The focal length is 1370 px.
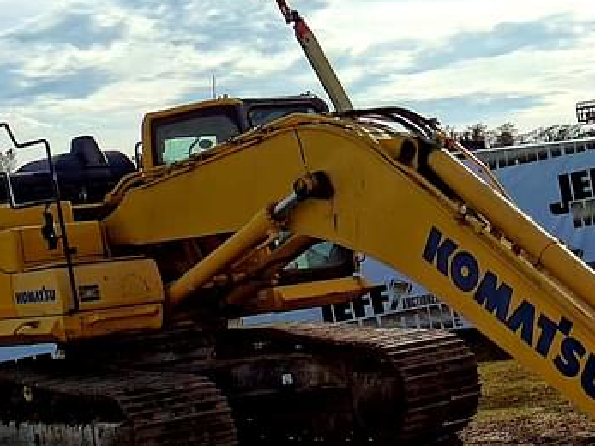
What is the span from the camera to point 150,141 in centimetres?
1062

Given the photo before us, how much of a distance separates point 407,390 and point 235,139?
2.34 m

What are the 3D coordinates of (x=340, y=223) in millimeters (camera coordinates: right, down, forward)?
(260, 5, 8290)

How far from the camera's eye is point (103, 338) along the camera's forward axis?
1006 centimetres

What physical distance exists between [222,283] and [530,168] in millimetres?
10452

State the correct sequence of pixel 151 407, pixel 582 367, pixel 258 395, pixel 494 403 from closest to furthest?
pixel 582 367
pixel 151 407
pixel 258 395
pixel 494 403

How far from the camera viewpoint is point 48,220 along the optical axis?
10.00 metres

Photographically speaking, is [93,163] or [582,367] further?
[93,163]

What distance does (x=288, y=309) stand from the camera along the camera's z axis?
10.7 meters

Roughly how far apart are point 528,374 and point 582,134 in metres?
10.1

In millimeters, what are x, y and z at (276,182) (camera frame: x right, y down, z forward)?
(-133, -261, 8850)

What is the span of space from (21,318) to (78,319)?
1.98 feet

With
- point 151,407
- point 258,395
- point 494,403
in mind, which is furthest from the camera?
point 494,403

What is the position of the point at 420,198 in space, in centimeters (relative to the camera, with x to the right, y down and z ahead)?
(69, -14, 763)

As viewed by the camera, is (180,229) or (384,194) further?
(180,229)

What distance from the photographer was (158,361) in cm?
1015

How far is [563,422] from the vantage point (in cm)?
1071

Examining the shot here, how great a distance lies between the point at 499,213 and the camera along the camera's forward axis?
7.30 metres

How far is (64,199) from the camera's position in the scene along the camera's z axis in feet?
36.5

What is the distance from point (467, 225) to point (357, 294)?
356 cm

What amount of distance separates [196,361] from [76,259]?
118cm

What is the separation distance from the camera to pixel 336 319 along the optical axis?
1993cm
